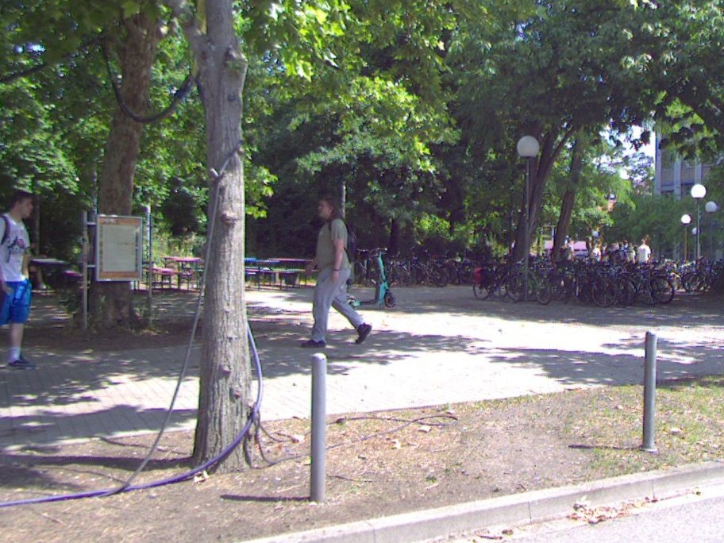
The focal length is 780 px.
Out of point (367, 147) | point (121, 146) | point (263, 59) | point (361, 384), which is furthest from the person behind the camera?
point (367, 147)

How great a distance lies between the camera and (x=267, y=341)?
1062 centimetres

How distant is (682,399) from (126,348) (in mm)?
6775

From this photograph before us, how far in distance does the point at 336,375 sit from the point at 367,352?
176cm

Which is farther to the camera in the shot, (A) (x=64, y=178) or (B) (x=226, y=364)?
(A) (x=64, y=178)

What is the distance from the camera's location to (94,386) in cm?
754

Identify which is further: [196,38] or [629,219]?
[629,219]

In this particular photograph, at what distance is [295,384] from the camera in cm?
762

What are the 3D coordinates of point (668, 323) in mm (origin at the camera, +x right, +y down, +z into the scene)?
(5407, 891, 13394)

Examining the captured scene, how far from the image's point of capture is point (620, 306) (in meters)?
17.3

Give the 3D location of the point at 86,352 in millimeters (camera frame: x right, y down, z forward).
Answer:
(-3228, 918, 9617)

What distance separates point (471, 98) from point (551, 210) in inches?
731

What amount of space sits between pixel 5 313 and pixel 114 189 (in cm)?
347

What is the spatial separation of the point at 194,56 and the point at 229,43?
1.15 ft

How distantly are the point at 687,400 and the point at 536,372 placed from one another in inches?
68.4

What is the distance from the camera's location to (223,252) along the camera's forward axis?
4872 millimetres

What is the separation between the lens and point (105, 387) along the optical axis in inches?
293

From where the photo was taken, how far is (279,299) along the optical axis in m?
17.8

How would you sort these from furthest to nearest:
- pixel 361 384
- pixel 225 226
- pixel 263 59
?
pixel 361 384
pixel 263 59
pixel 225 226

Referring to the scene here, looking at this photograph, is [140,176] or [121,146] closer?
[121,146]

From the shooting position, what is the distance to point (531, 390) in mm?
7412

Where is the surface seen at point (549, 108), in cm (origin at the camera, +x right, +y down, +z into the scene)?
(518, -434, 2109)

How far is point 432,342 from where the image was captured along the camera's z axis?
1074 cm
